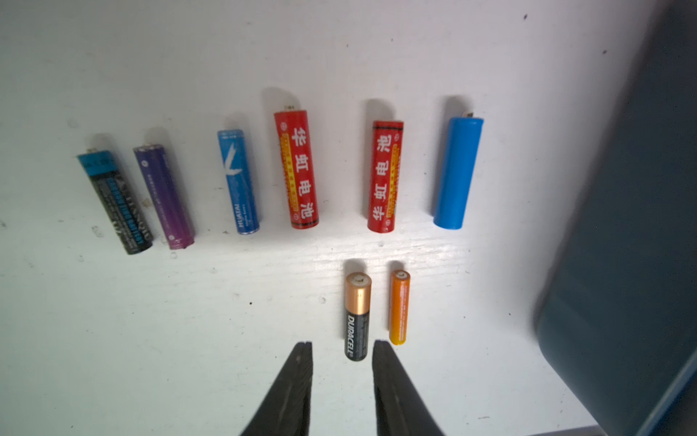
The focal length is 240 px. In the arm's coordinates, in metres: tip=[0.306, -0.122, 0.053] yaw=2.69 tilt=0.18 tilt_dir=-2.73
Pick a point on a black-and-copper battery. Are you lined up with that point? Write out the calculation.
Black-and-copper battery: at (357, 317)
Going straight down, the gripper lands at: (336, 283)
Offset right in the image ≈ 0.010 m
Offset up in the image ≈ -0.012 m
Image right, in the arm's axes = (cos(yaw), sin(yaw)) = (cos(2.69), sin(2.69)) = (-0.900, 0.436)
Image up, in the arm's axes = (-sin(yaw), cos(yaw)) = (-0.436, -0.900)
Move = offset right × image right + offset up × image up = 0.010 × (-0.900, 0.436) + (-0.012) × (-0.436, -0.900) = (-0.004, 0.015) m
Goal = tip + move = (0.306, -0.122) + (-0.004, 0.015) = (0.302, -0.107) m
Length of the move = √((-0.004)² + 0.015²) = 0.016 m
Lined up (within 0.02 m)? 0.016 < 0.02, so yes
